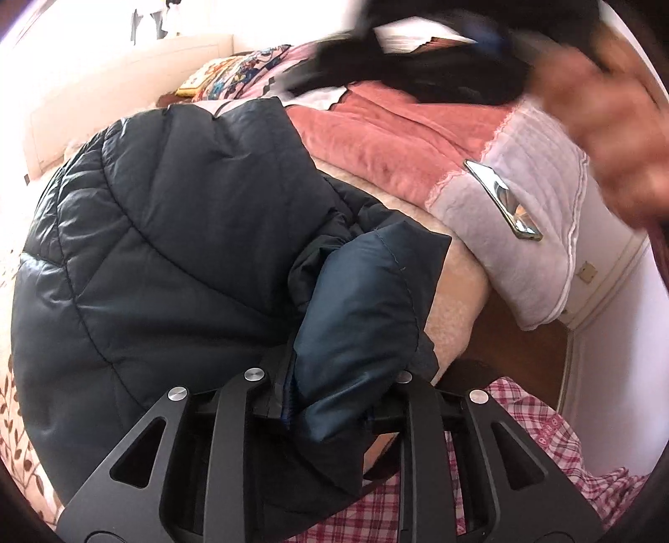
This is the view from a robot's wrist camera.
Operator: What is the true 3D distance from pixel x=479, y=444 to pixel x=321, y=100? Measure in inches. Number only.
Robot: 28.4
Operator: Judging by depth only, is pixel x=321, y=100 nearer to the viewer than pixel x=423, y=409?
Robot: No.
Operator: I'd like the distance from the camera to pixel x=308, y=354. Measure in inches. Number only.
Robot: 3.1
Operator: Estimate the distance between the camera and pixel x=342, y=107. Measure in inches. Number only.
Robot: 20.8
Operator: Which object has the greater depth, pixel x=262, y=156 or pixel x=479, y=444?
Robot: pixel x=262, y=156
Operator: Give an estimate of the distance between pixel x=308, y=354 and pixel x=262, y=156. Measure in inches. Number only.
Robot: 4.4
Operator: How far does the camera sit from pixel x=509, y=201? Measure in inches. Number only.
Robot: 12.5
